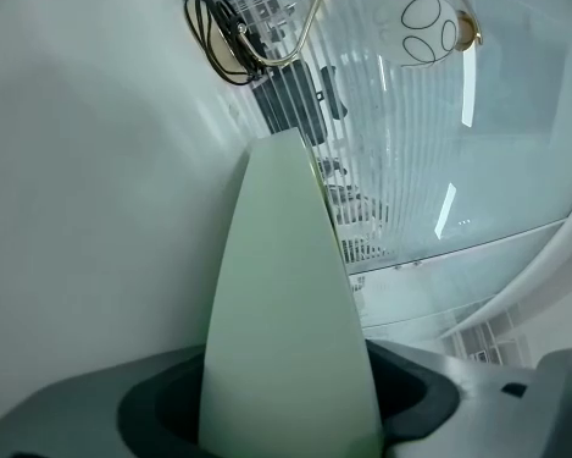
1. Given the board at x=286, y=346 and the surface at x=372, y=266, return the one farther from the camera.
the surface at x=372, y=266
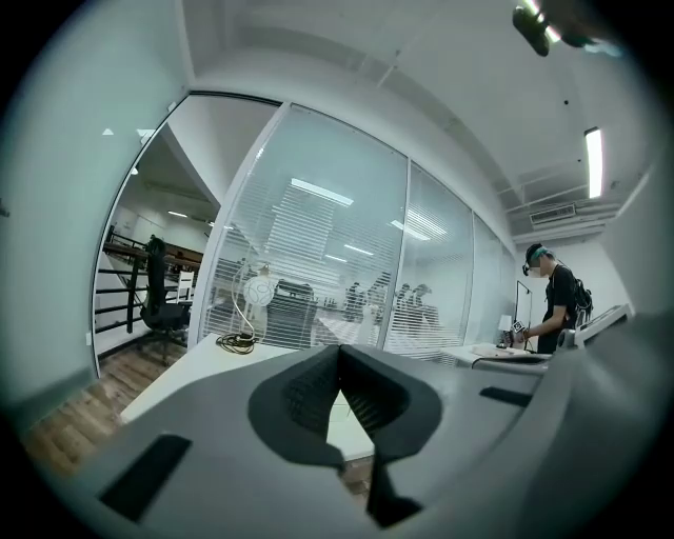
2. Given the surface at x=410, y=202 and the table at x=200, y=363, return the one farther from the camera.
the surface at x=410, y=202
